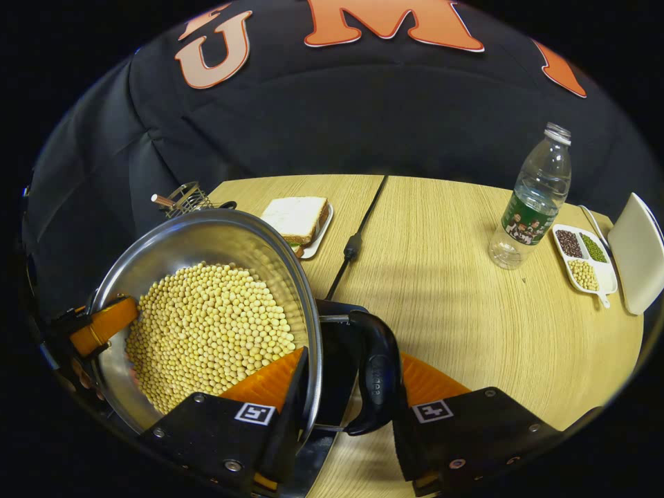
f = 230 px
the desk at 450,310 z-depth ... 225 millimetres
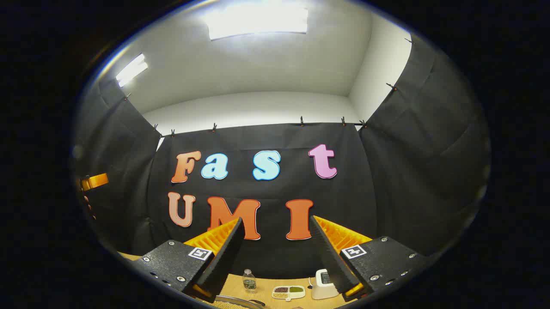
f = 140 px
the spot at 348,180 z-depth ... 820 millimetres
